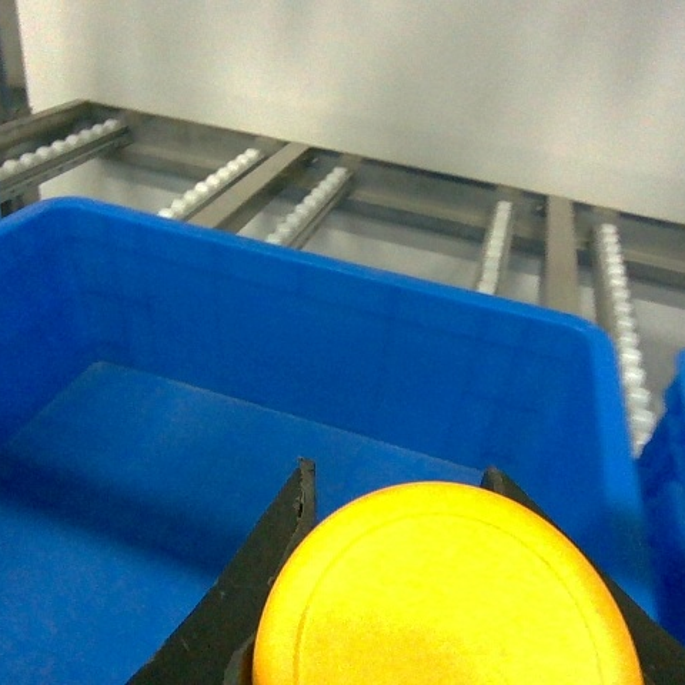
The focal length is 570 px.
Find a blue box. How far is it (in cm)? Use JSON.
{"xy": [102, 370], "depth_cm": 51.9}
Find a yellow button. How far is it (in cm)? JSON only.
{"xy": [438, 584], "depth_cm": 6.2}
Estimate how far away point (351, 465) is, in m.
0.46
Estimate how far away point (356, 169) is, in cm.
100.8
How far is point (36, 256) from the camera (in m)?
0.43
